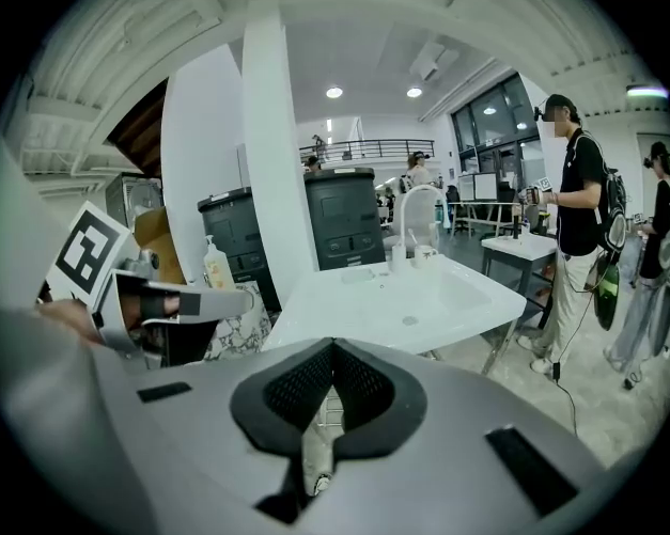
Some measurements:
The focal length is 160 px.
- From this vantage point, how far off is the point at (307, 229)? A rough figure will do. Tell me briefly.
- Somewhere near 74 centimeters.
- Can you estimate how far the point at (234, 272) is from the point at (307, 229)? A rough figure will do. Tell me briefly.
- 70 centimeters or so.
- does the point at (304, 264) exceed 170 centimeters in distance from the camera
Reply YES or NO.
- NO
